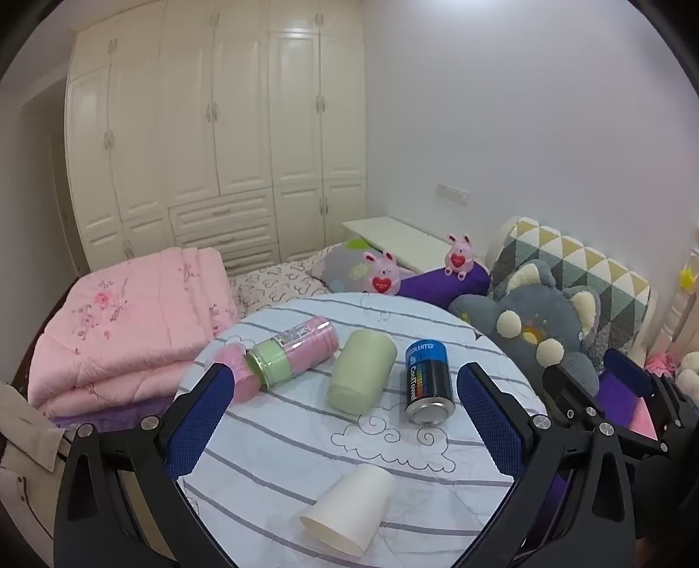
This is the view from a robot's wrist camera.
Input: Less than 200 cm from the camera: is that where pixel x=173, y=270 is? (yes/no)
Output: yes
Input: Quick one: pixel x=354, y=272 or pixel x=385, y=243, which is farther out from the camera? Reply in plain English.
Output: Pixel x=385, y=243 is further.
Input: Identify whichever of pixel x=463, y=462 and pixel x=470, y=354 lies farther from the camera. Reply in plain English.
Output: Pixel x=470, y=354, by depth.
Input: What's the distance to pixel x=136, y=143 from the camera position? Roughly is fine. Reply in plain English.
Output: 120 cm.
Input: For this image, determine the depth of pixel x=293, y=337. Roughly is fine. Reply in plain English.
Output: Looks like 38 cm.
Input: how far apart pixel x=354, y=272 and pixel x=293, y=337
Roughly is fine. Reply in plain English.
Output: About 90 cm.
